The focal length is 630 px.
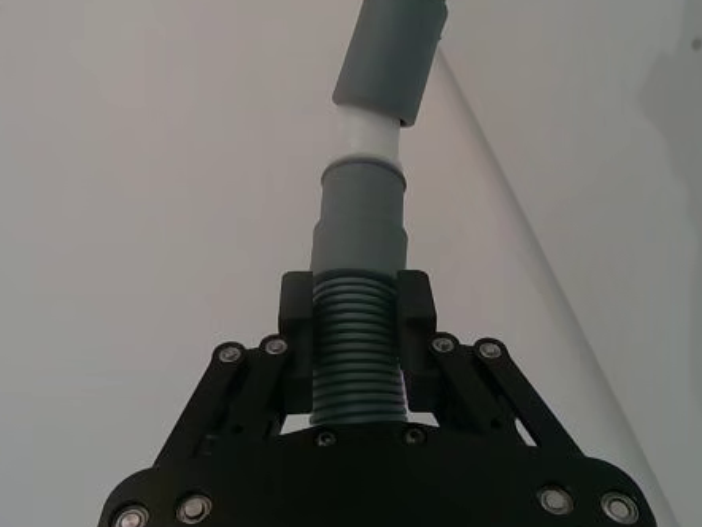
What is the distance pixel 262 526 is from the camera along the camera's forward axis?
0.342 ft

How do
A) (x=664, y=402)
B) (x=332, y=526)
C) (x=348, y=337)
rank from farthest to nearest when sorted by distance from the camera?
1. (x=664, y=402)
2. (x=348, y=337)
3. (x=332, y=526)

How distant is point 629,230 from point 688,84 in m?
0.094

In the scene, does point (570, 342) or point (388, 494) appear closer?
point (388, 494)

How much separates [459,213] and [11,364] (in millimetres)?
298

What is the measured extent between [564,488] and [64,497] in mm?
325

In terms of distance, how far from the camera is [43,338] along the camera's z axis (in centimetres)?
36.8

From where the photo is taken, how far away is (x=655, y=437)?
379mm

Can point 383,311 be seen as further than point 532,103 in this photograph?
No

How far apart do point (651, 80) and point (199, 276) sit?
0.938 feet

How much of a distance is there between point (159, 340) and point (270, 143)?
0.149 m

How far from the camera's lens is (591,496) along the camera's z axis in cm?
10.9

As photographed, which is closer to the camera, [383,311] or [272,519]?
[272,519]

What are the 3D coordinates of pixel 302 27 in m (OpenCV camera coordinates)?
(-0.036, -0.174, 0.449)

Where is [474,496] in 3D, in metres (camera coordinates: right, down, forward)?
(0.021, 0.039, 0.109)

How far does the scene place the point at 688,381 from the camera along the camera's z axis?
0.348 meters

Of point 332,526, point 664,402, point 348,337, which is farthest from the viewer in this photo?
point 664,402

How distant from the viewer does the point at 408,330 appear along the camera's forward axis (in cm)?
15.3

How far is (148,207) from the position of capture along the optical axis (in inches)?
15.69

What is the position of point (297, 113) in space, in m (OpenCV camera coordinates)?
(-0.037, -0.106, 0.432)

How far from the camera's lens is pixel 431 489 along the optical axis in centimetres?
11.0

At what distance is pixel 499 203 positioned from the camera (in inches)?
17.84
